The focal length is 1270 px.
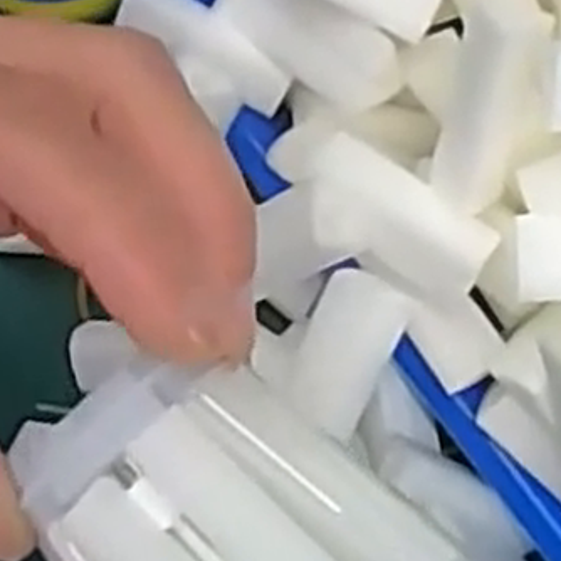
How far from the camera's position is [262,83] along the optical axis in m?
0.31

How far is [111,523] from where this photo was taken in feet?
0.60

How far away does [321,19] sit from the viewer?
0.28 meters

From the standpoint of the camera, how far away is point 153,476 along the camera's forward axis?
0.18 meters

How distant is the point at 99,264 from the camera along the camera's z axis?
0.555 ft

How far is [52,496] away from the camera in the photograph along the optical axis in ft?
0.61

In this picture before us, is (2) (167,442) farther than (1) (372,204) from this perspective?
No

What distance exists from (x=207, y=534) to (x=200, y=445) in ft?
0.04

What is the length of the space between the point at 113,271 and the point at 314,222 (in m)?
0.11

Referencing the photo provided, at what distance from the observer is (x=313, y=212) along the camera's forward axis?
275mm

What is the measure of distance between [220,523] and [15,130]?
6.1cm

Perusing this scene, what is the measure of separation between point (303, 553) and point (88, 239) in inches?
2.07

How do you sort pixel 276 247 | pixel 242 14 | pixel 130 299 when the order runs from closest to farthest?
pixel 130 299
pixel 276 247
pixel 242 14

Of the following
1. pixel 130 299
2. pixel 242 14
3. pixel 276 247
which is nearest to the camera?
pixel 130 299

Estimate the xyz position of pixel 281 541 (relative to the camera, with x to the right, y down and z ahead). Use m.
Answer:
(0.000, 0.036, 0.180)

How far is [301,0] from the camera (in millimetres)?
287

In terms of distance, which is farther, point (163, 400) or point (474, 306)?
point (474, 306)

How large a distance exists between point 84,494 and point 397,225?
0.12 metres

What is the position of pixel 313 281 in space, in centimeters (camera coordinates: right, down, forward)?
(0.8, 0.0, 29.8)

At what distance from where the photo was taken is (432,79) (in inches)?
11.36

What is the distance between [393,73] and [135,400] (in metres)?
0.13

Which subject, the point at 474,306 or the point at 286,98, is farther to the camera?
the point at 286,98

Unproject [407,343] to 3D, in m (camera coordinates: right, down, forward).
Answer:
(0.030, 0.015, 0.296)
